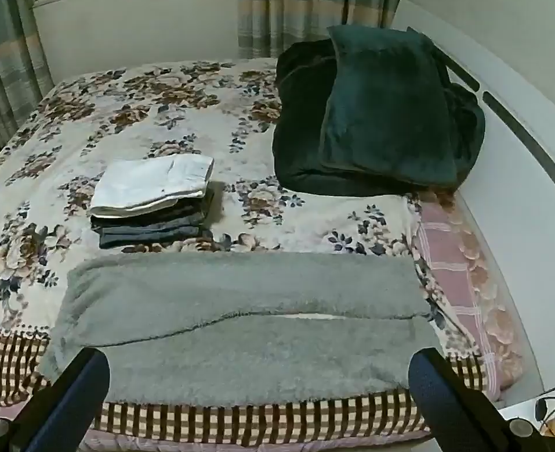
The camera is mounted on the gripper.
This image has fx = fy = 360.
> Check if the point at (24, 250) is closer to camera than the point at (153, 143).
yes
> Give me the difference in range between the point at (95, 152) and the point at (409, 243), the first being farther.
approximately 21.9 cm
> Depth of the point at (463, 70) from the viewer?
approximately 116.6 cm
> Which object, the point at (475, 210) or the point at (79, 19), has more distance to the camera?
the point at (79, 19)
